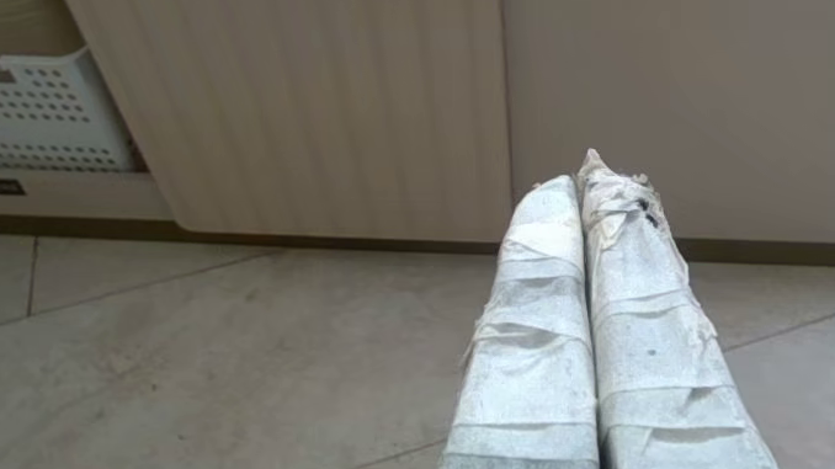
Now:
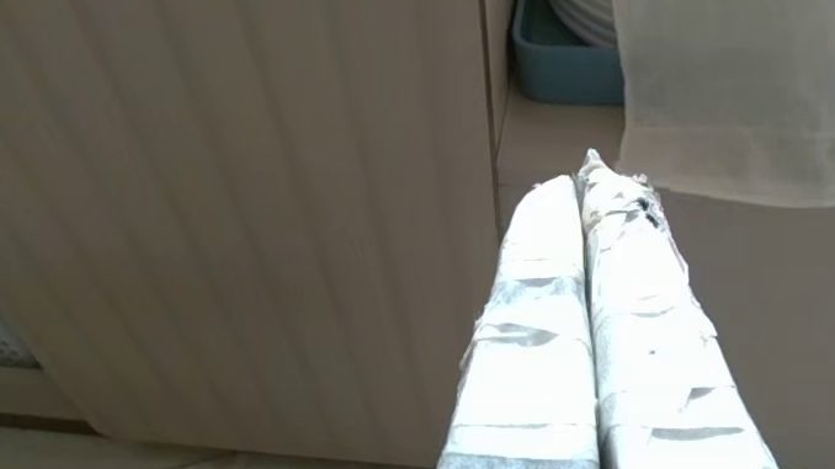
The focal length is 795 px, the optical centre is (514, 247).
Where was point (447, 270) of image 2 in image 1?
[464, 30]
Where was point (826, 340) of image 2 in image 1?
[743, 86]
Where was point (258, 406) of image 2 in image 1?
[313, 184]
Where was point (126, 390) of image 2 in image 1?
[208, 176]
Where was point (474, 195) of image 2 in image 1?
out of view
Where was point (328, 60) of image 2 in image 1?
out of view
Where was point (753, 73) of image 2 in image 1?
out of view
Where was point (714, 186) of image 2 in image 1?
out of view
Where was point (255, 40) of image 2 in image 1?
out of view
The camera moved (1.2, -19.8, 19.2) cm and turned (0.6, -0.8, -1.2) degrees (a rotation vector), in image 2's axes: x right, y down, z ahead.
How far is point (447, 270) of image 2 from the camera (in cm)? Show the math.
In image 1: (464, 30)
Lens distortion: small
Without the rotation = (464, 30) rotated by (-0.6, 0.8, 1.2) degrees = (480, 38)
Disparity in y = 38 - 270 = -232 px
Pixels from centre = 38 - 247 = -209 px
Depth = (focal length × move down - pixels from centre × move ahead) / disparity = (795 × (-19.8) - (-209) × 19.2) / (-232) = (-15741 - (-4012.8)) / (-232) = -11728.2 / (-232) = 50.6 cm
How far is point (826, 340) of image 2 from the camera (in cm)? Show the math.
In image 1: (743, 86)
Lens distortion: small
Without the rotation = (743, 86) rotated by (-0.6, 0.8, 1.2) degrees = (758, 99)
Disparity in y = 99 - 340 = -241 px
Pixels from centre = 99 - 247 = -148 px
Depth = (focal length × move down - pixels from centre × move ahead) / disparity = (795 × (-19.8) - (-148) × 19.2) / (-241) = (-15741 - (-2841.6)) / (-241) = -12899.4 / (-241) = 53.5 cm
